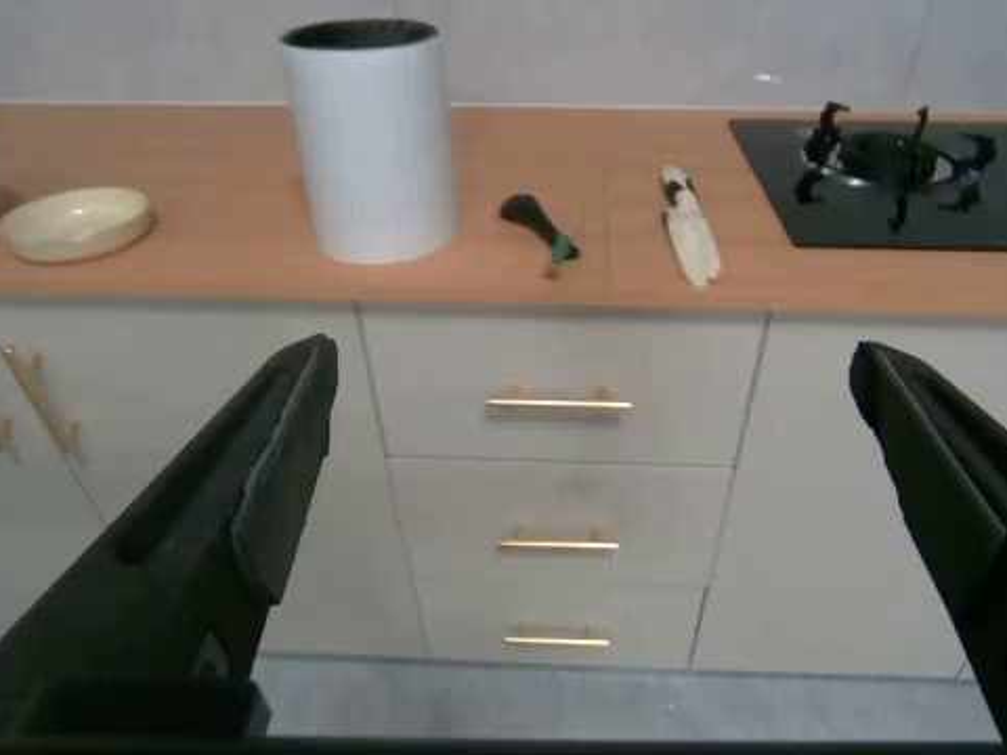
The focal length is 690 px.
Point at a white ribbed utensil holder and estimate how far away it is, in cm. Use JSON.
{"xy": [372, 135], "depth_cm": 56.5}
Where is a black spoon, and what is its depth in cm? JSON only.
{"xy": [527, 214], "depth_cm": 68.8}
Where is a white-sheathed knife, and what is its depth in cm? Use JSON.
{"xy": [691, 227], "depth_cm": 66.9}
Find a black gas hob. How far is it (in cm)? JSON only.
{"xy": [972, 168], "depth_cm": 81.0}
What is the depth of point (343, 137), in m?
0.560
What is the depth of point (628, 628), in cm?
94.2
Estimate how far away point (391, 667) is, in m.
1.098
